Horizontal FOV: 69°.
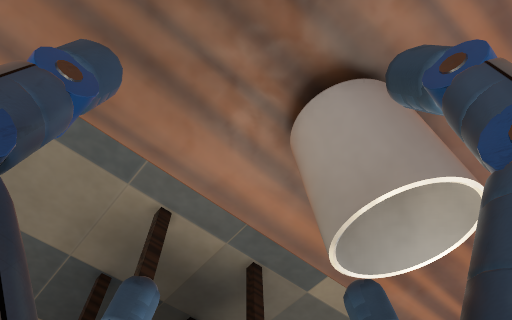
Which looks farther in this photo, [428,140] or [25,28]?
[25,28]

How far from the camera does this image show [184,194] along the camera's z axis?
1.270 m

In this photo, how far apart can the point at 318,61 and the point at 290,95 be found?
29 millimetres

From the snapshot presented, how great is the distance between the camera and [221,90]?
0.250 m

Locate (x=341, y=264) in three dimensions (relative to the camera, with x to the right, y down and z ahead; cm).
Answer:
(4.7, 5.7, 20.3)

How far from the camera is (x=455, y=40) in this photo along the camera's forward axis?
0.236 metres

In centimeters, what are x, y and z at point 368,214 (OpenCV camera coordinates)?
(7.5, 3.6, 24.7)

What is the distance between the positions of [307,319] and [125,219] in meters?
0.894

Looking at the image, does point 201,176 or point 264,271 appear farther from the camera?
point 264,271

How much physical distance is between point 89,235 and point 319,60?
1332 mm

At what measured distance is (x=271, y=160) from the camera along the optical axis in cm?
27.8

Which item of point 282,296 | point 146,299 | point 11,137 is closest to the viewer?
point 11,137

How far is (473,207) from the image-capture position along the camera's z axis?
195 mm

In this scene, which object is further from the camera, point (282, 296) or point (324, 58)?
point (282, 296)

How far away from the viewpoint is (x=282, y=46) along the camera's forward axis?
236 mm

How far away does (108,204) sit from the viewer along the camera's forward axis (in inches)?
50.59

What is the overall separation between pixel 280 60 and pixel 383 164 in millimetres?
104

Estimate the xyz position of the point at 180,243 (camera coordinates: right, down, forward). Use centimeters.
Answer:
(-28.1, 31.0, 138.3)

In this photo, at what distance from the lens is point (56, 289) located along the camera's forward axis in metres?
1.494

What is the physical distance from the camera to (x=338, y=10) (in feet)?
0.740

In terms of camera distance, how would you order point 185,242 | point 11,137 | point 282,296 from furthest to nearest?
point 282,296 > point 185,242 > point 11,137

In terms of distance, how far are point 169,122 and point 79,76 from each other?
17.3 centimetres

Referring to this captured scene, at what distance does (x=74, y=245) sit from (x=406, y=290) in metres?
1.322
